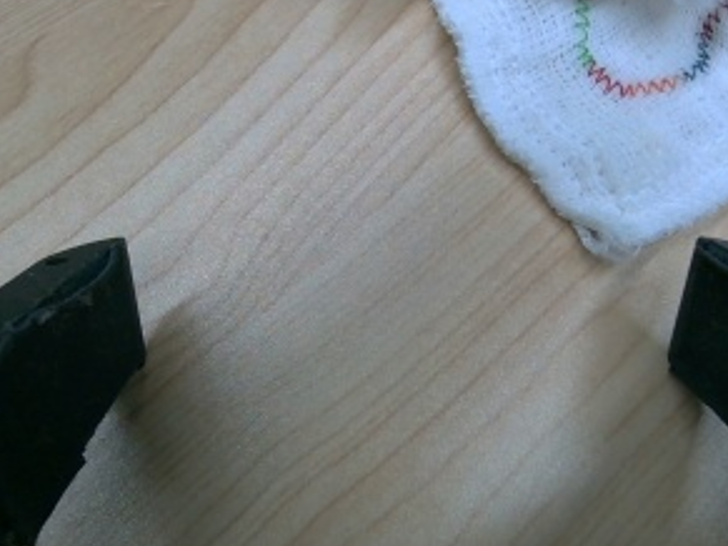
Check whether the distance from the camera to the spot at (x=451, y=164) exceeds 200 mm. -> No
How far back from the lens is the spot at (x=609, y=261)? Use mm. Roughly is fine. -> 101
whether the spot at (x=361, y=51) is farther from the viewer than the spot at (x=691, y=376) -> Yes
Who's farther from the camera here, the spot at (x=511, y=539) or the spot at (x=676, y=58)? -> spot at (x=676, y=58)
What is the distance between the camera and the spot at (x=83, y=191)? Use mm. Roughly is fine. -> 106
